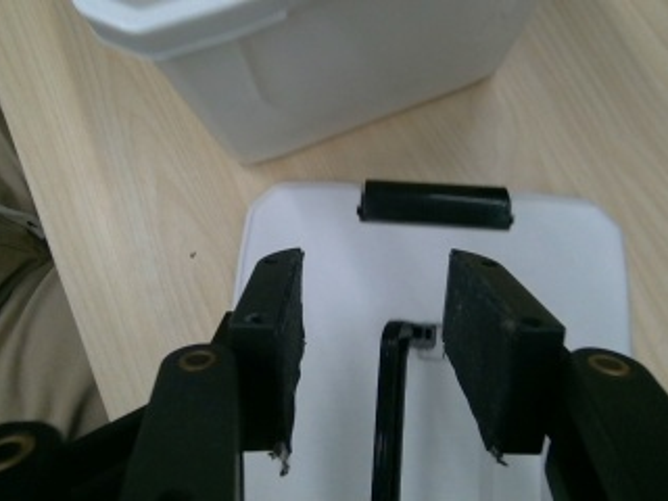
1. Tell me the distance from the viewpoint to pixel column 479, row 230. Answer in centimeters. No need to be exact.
21 centimeters.
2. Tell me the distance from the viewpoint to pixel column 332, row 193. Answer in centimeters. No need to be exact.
21 centimeters.
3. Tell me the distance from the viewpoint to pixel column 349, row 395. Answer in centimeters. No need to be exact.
20 centimeters.
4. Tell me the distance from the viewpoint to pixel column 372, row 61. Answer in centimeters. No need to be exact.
18 centimeters.
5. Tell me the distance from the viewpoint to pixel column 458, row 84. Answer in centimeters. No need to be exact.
24 centimeters.
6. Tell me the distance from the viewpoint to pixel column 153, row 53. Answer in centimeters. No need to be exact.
13 centimeters.
